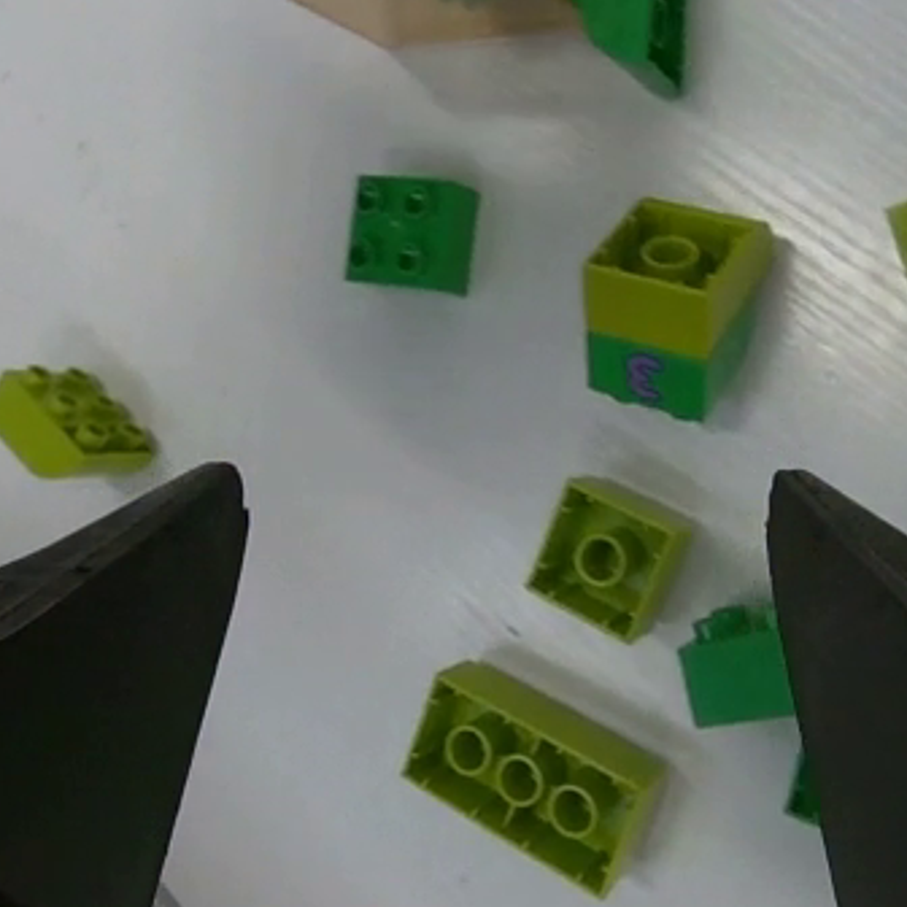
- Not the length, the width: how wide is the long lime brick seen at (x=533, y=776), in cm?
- 3.6 cm.
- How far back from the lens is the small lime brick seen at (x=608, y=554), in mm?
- 277 mm.
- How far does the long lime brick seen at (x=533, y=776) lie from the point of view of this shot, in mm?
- 280 mm.
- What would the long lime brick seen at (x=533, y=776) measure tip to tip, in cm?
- 6.5 cm.
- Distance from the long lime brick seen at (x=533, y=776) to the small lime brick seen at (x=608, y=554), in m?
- 0.063 m.
